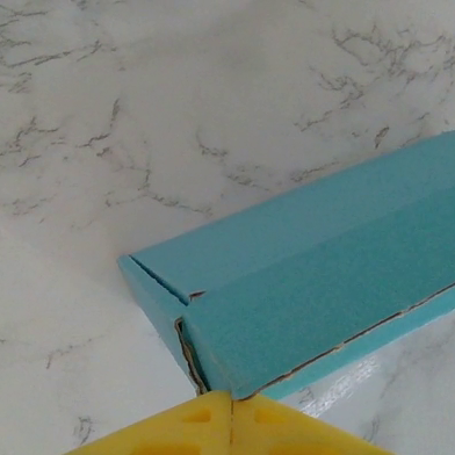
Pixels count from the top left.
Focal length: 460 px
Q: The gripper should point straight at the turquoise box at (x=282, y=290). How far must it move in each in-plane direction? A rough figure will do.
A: I'd say 11 mm to the right and 19 mm up.
